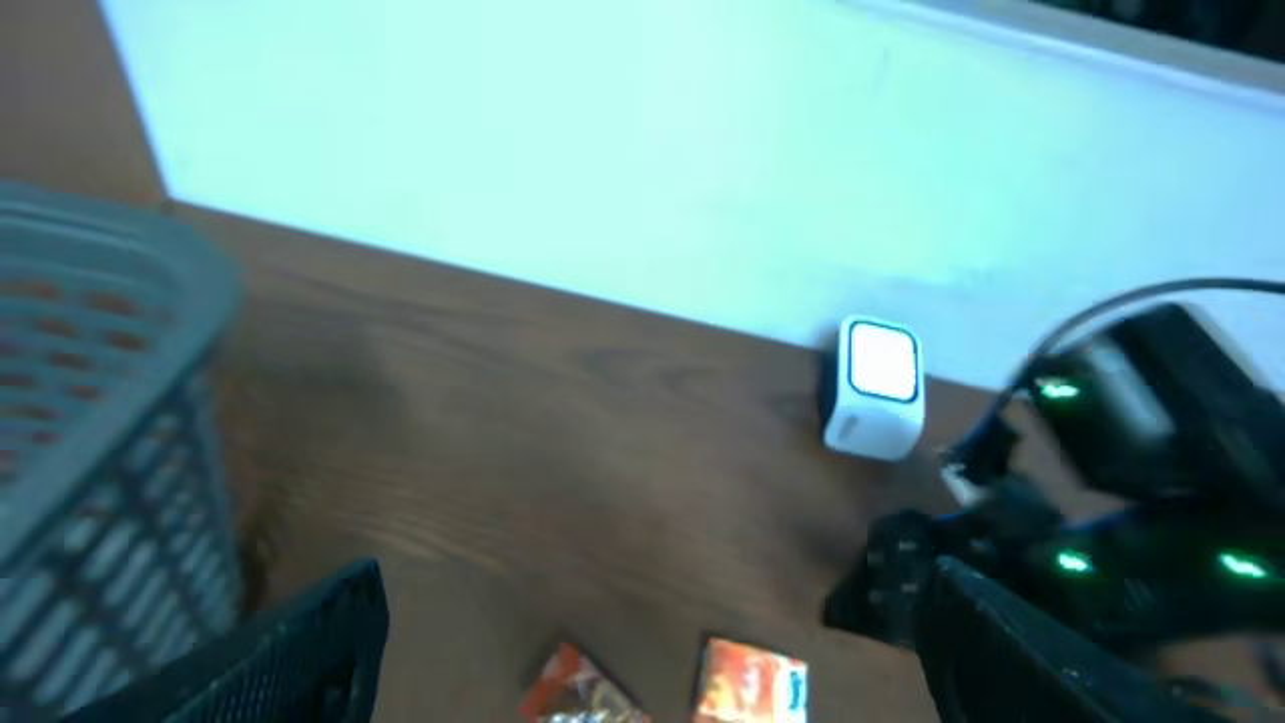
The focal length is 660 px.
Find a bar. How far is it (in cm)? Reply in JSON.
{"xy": [587, 689], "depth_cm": 41.3}
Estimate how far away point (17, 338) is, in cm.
32.6
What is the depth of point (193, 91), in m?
0.65
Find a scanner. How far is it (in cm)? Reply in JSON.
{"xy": [880, 388], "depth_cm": 62.4}
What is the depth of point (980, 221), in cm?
63.1
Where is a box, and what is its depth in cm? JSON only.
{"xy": [751, 681], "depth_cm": 44.0}
